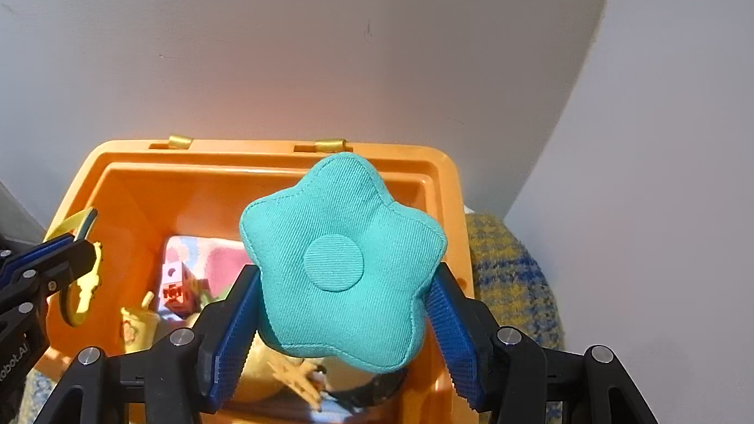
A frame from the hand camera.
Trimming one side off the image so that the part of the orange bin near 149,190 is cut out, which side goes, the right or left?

left

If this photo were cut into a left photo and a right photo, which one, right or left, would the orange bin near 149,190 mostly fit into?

left

